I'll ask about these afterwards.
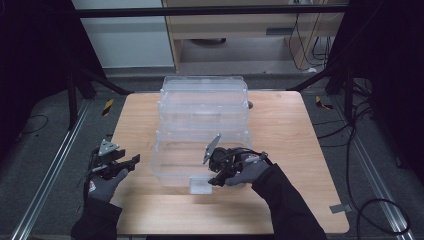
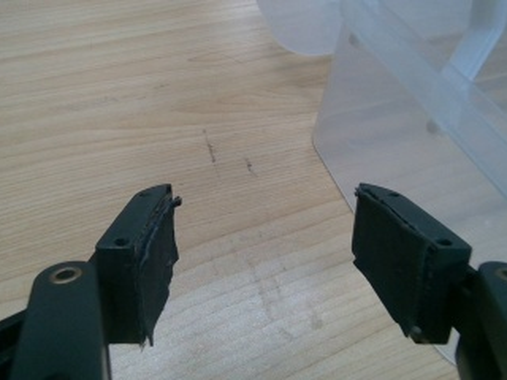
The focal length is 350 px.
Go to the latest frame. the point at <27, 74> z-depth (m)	0.26
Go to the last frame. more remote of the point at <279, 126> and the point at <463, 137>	point at <279, 126>
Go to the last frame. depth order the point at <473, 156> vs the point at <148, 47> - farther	point at <148, 47>
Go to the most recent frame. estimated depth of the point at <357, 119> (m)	0.19
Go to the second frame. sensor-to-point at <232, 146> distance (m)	0.23
